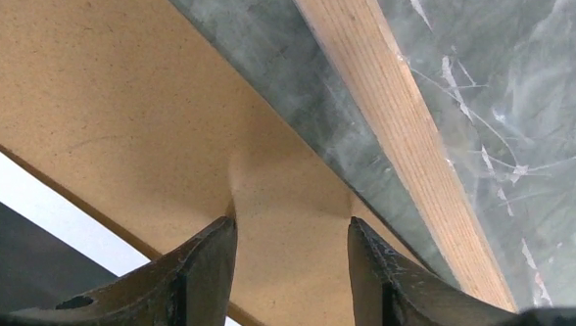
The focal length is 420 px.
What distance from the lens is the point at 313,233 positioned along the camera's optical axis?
16.4 centimetres

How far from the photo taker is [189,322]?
92mm

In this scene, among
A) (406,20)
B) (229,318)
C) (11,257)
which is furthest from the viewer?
(229,318)

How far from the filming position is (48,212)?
14.2cm

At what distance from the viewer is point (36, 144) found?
0.131m

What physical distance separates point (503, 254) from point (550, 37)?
97 mm

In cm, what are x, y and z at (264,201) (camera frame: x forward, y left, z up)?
(15.3, 0.8, -1.4)

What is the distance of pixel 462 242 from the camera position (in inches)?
7.03

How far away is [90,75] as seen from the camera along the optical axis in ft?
0.404

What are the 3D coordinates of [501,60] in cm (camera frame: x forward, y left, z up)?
(13.8, -7.1, 3.4)

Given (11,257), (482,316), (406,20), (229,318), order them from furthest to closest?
(229,318) > (11,257) > (406,20) > (482,316)

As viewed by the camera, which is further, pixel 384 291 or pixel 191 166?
pixel 191 166

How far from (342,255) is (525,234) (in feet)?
0.277

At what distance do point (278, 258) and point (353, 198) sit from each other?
1.51 inches

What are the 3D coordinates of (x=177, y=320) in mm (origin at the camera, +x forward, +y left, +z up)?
(84, 22, -31)

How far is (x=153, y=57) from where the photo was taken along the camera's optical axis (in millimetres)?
123

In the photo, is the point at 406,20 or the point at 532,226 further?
the point at 532,226

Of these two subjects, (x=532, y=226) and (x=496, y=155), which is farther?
(x=532, y=226)

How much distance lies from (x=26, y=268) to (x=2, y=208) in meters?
0.027

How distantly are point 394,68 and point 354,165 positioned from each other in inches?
1.46

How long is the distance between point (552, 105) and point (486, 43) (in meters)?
0.040

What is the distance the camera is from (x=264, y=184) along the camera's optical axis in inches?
5.89

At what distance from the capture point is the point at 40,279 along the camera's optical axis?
155 mm
